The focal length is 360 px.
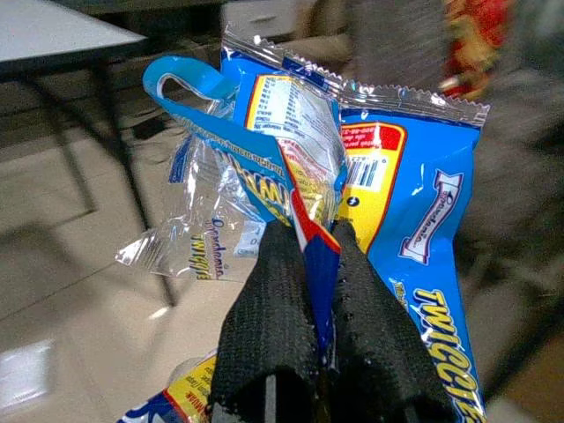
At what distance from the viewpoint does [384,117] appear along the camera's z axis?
0.13 m

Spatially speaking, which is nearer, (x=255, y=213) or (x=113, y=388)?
(x=255, y=213)

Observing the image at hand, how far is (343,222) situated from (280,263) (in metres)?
0.03

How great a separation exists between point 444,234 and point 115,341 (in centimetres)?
101.3

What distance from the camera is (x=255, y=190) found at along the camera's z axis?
10.6 cm

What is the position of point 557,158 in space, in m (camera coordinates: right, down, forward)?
(0.715, -0.127, 0.916)

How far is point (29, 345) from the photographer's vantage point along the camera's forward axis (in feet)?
3.01

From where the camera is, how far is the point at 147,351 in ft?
3.01

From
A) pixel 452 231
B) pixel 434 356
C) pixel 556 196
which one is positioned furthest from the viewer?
pixel 556 196

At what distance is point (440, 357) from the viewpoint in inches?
3.79

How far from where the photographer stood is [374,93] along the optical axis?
13.4cm

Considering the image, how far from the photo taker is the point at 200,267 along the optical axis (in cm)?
12.9

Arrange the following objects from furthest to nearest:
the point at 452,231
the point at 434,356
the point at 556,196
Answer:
1. the point at 556,196
2. the point at 452,231
3. the point at 434,356

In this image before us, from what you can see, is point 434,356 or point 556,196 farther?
point 556,196

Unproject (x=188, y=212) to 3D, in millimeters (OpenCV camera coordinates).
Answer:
(-32, 2, 124)

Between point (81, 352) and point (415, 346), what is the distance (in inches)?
41.86

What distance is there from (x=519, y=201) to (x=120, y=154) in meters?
0.89

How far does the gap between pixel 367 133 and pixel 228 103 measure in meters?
0.05

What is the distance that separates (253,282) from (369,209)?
6.3 cm

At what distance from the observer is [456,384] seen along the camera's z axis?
3.54 inches

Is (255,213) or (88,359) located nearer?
(255,213)

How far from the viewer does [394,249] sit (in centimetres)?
11.9

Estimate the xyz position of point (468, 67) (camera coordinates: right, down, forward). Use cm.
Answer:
(59.7, -44.5, 112.6)
